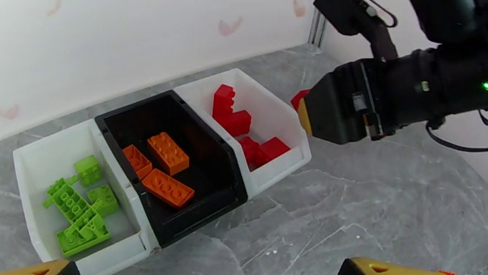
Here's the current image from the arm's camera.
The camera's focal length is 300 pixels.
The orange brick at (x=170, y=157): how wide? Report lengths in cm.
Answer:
3.5
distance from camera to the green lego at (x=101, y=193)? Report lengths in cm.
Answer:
35.1
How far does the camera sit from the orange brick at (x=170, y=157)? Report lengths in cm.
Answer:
40.0
